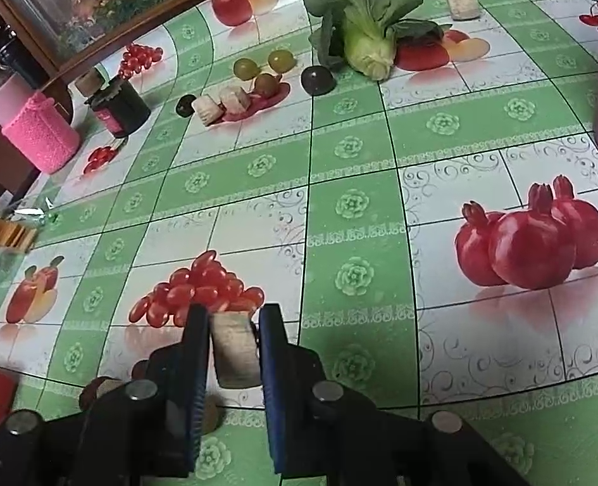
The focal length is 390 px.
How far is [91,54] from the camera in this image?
1.094 meters

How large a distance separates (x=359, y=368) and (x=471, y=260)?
2.97 inches

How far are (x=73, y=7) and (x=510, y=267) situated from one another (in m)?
1.492

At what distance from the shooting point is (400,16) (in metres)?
0.309

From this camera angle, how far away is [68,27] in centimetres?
108.8

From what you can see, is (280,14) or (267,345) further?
(280,14)

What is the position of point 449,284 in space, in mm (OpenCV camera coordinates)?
(73, 20, 178)

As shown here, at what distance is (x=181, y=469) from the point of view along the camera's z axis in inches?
2.54

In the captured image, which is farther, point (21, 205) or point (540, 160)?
point (21, 205)

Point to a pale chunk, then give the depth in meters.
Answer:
(233, 350), 0.108 meters

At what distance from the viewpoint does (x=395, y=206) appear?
0.217m

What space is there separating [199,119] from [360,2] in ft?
0.643

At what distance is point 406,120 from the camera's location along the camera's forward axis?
254 mm

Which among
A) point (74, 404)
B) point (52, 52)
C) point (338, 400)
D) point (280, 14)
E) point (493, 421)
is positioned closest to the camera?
point (338, 400)

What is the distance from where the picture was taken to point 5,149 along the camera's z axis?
4.054ft

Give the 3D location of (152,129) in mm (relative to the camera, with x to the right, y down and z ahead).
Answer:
(-161, -127, 400)

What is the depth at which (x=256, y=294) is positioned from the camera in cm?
21.5

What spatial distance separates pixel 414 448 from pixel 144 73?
1.870ft
